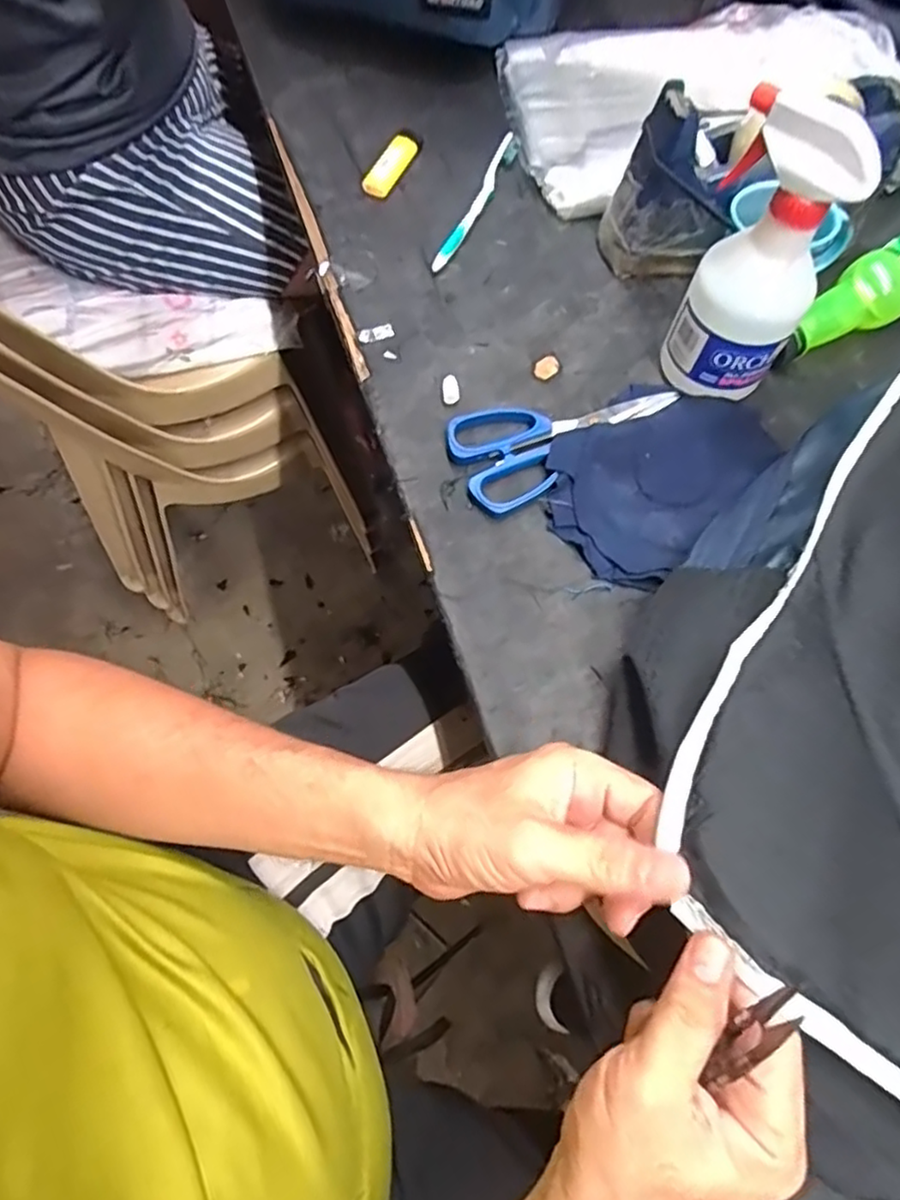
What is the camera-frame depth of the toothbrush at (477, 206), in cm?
57.0
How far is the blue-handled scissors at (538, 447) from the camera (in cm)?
48.5
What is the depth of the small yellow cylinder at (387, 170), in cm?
57.8
